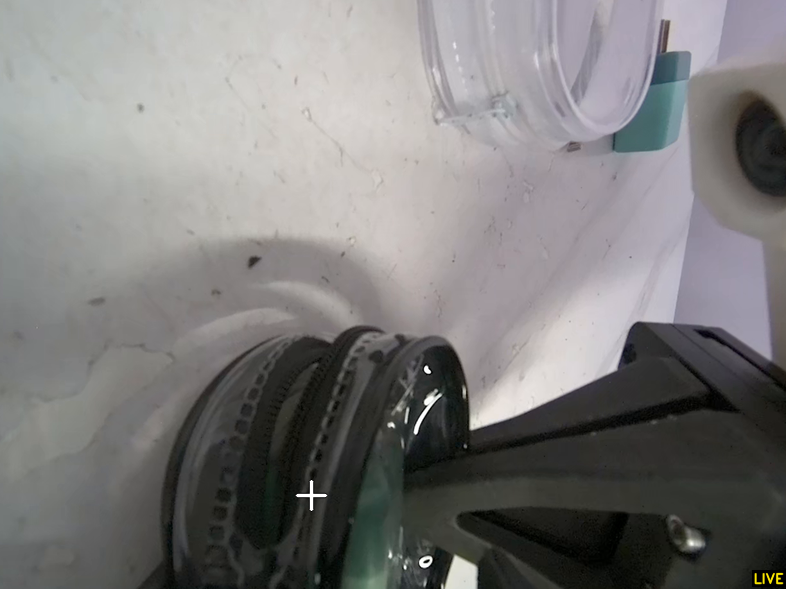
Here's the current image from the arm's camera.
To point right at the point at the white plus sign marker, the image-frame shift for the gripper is up.
